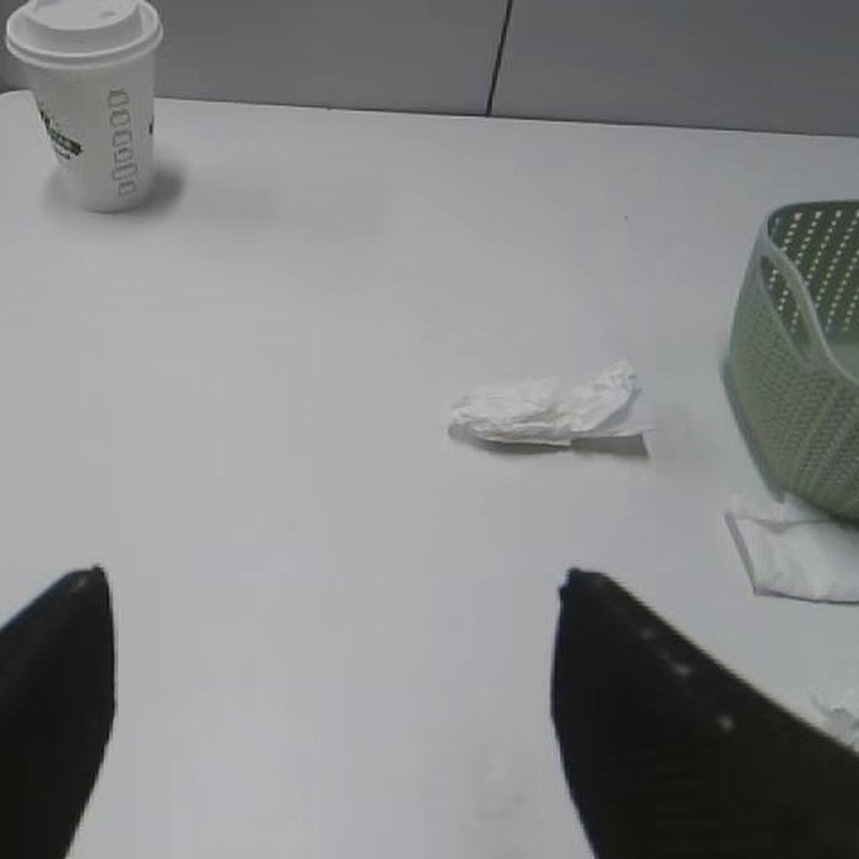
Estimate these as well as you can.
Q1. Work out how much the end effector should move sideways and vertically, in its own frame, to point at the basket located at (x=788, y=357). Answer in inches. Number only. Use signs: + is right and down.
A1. 8.5, 2.0

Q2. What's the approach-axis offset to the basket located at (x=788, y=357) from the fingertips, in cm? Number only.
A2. 29.5

